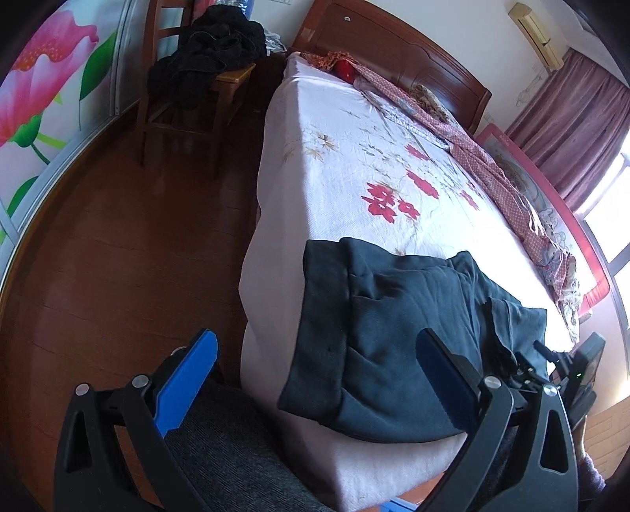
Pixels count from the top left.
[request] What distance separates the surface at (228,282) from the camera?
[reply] 28.3 inches.
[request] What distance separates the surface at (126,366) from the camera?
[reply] 17.6 inches.
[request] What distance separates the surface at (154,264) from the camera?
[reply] 24.8 inches.
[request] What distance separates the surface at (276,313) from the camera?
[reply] 9.4 inches.
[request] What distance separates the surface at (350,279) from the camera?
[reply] 7.2 inches.
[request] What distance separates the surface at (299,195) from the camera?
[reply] 11.4 inches.
